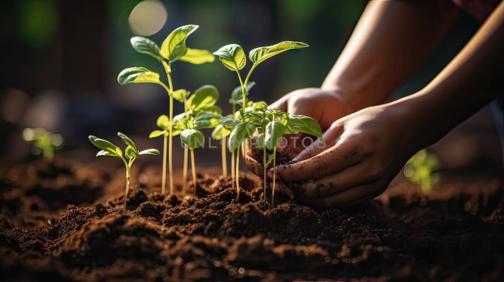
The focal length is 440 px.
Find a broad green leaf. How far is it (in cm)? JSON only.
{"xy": [273, 51], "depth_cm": 38.2}
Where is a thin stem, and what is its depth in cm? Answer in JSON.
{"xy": [170, 131], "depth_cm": 46.0}
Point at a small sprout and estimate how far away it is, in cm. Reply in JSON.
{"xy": [145, 74], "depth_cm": 42.1}
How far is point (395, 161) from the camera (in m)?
0.417
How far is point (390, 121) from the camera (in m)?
0.410
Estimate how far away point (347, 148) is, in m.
0.400
